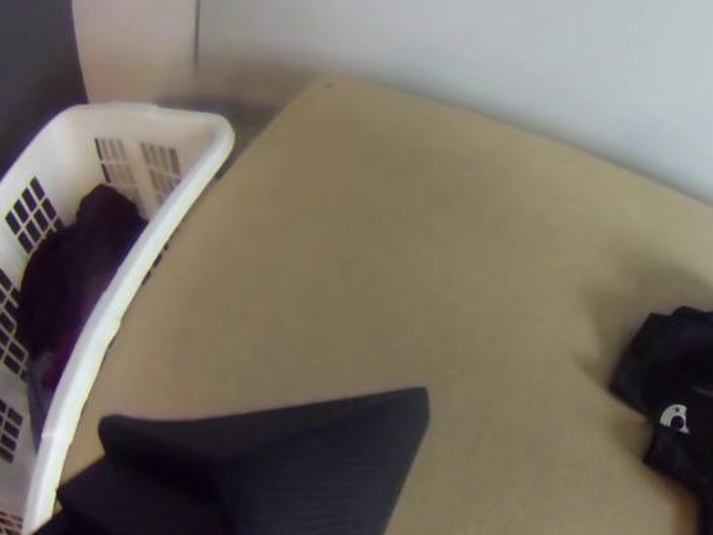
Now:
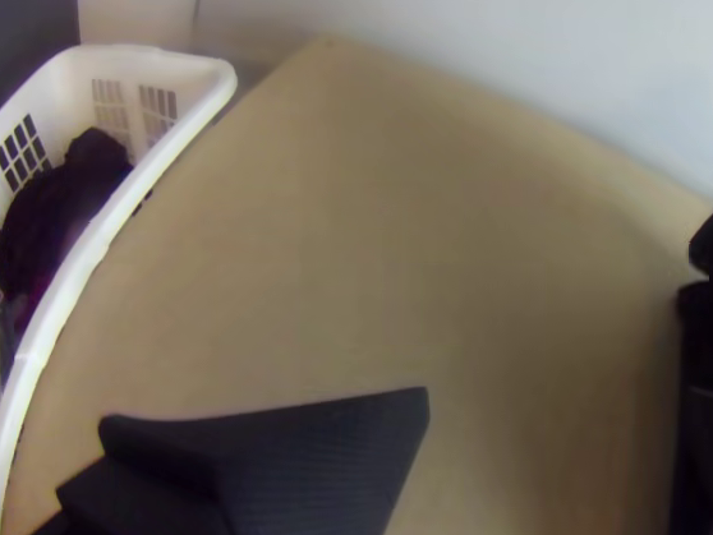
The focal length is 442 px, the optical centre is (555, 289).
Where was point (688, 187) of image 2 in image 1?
[710, 194]
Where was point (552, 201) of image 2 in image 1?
[569, 231]
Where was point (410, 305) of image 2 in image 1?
[427, 360]
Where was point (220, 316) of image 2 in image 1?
[238, 383]
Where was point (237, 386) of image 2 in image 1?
hidden
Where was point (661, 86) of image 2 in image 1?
[674, 94]
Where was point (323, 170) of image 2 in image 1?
[330, 222]
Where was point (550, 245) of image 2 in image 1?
[568, 280]
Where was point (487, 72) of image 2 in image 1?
[495, 95]
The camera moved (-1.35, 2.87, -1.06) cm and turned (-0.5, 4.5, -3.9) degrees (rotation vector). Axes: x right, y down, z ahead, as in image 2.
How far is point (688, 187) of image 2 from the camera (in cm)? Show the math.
Match in image 1: (710, 194)
Lens distortion: too large to triangulate
Depth ≈ 72.0 cm
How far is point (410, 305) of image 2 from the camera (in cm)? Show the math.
Match in image 1: (427, 360)
Lens distortion: small
With the camera's turn undone = (427, 360) rotated by (0.5, -4.5, 3.9) degrees = (384, 348)
Parallax in y = 348 - 305 = 43 px
Pixels from centre = 348 - 289 = 59 px
Depth = (focal length × move down - pixels from centre × move ahead) / parallax = (442 × 2.87 - 59 × (-1.06)) / 43 = (1268.54 - (-62.54)) / 43 = 1331.08 / 43 = 31.0 cm
